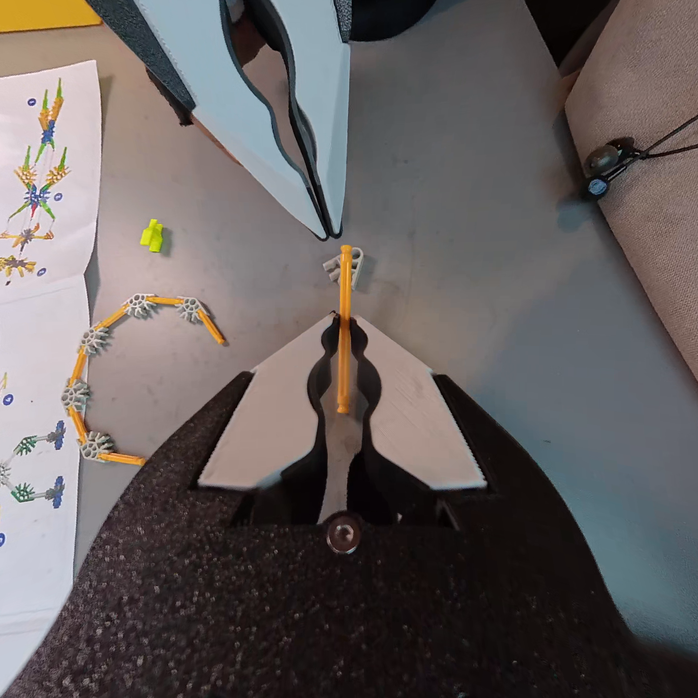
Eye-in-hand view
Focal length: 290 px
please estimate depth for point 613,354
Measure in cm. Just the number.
14

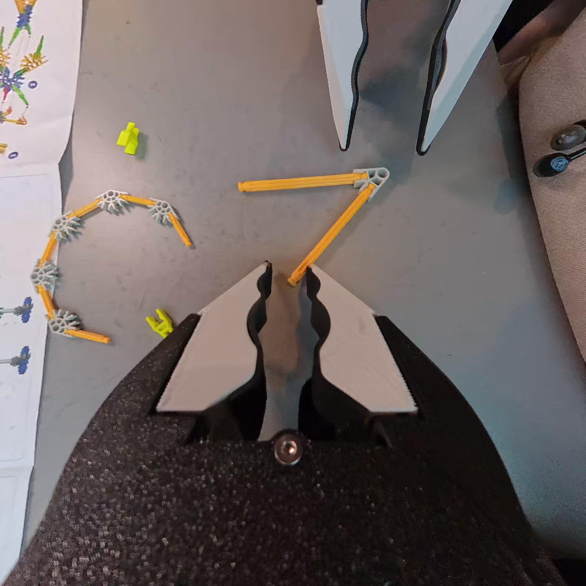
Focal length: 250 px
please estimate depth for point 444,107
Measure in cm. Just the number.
13

